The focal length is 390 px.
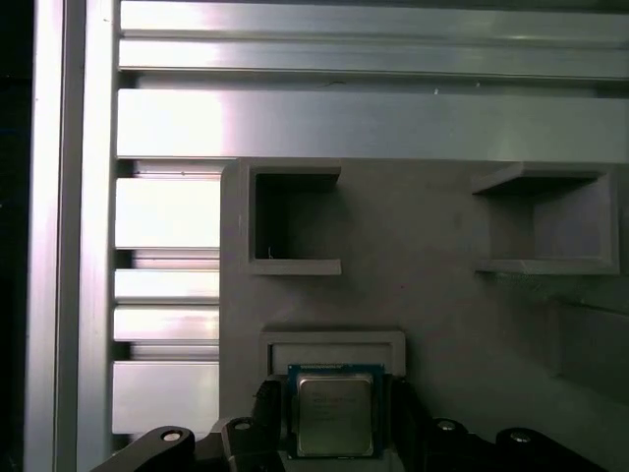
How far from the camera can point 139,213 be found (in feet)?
0.56

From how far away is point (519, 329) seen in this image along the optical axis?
6.55 inches

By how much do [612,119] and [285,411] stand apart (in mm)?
194

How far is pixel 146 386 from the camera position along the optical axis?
168 millimetres

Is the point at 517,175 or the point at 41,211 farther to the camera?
the point at 41,211

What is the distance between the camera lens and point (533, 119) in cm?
17.6

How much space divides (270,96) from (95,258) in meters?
0.10

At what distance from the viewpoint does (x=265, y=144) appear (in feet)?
0.56

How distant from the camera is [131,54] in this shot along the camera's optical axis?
17.2cm

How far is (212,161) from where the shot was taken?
6.77 inches

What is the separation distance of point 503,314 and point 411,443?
78 mm

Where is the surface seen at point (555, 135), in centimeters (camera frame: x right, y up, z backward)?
(11.0, 4.8, -17.6)

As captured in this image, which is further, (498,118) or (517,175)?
(498,118)

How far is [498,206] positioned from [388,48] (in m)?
0.09

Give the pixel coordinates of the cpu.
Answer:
(334,414)

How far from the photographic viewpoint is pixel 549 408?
0.17m

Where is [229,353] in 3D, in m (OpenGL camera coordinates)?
(-0.036, -0.047, -0.162)
